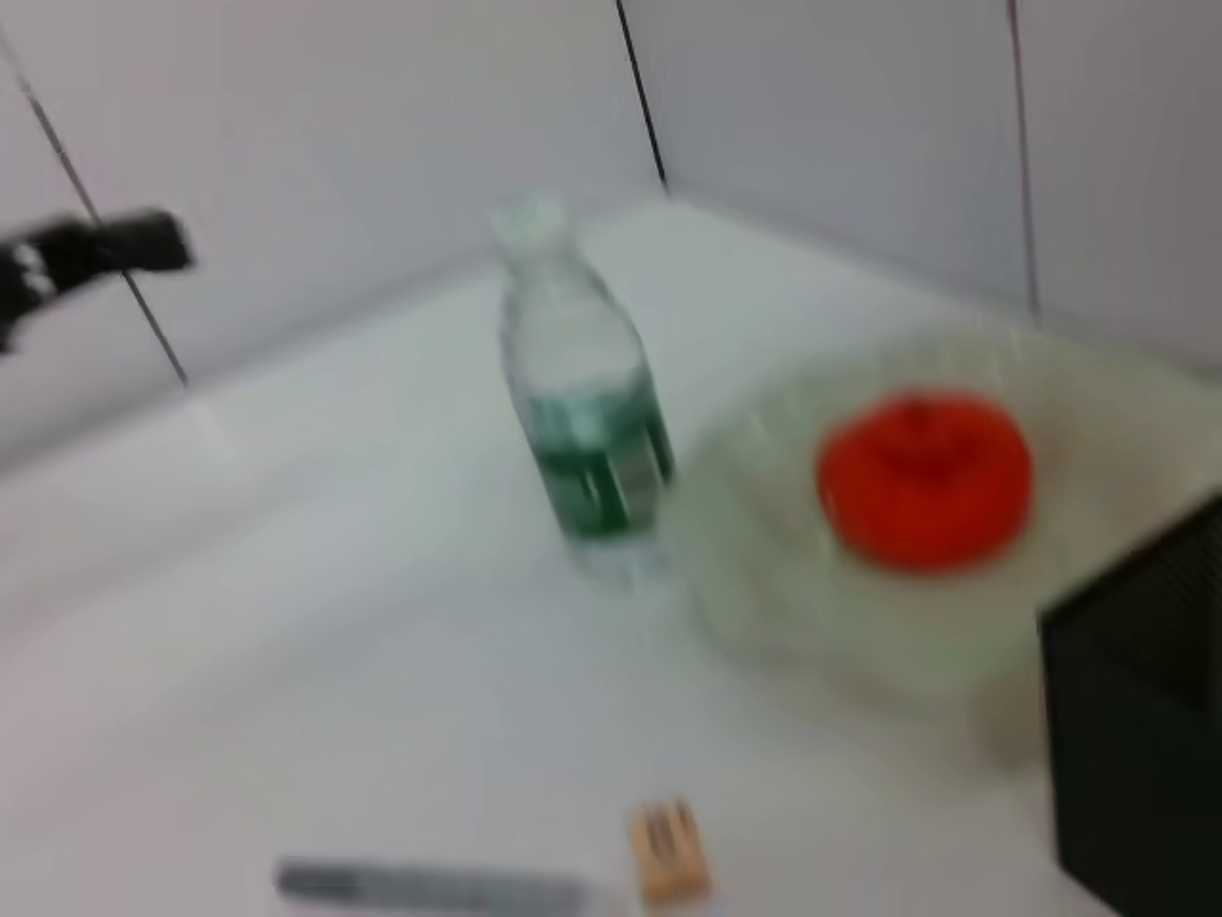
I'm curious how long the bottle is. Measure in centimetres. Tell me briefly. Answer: Estimated 14.8cm.
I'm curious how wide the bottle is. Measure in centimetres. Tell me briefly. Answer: About 5.9cm.
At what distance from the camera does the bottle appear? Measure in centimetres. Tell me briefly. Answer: Around 47.5cm.
